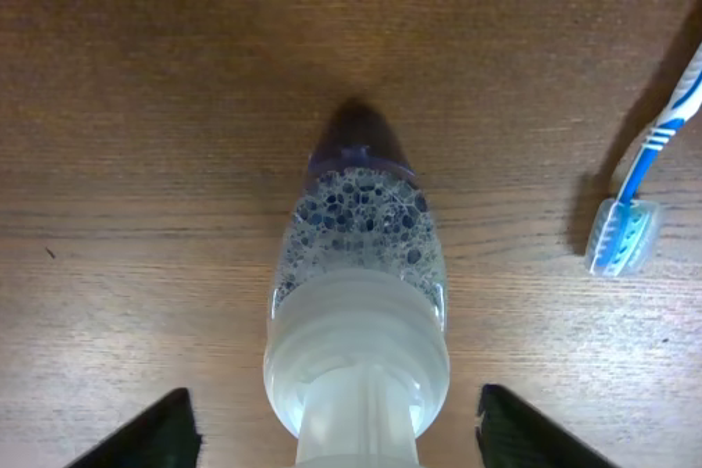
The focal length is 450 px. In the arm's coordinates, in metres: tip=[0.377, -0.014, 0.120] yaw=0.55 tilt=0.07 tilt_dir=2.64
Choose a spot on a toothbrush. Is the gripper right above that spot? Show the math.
Toothbrush: at (661, 132)
Going straight down, the gripper lands at: (351, 217)
Offset right in the image ≈ 0.129 m
Offset up in the image ≈ 0.043 m
Image right, in the arm's axes = (cos(yaw), sin(yaw)) = (cos(0.55), sin(0.55)) = (0.853, 0.523)
Image up, in the arm's axes = (-sin(yaw), cos(yaw)) = (-0.523, 0.853)
Move = offset right * image right + offset up * image up = 0.129 * (0.853, 0.523) + 0.043 * (-0.523, 0.853) = (0.088, 0.104) m
New position = tip + move = (0.377, -0.014) + (0.088, 0.104) = (0.465, 0.090) m
Distance to move = sqrt(0.088^2 + 0.104^2) = 0.136 m
Lined up (within 0.02 m)? 0.136 >= 0.02, so no
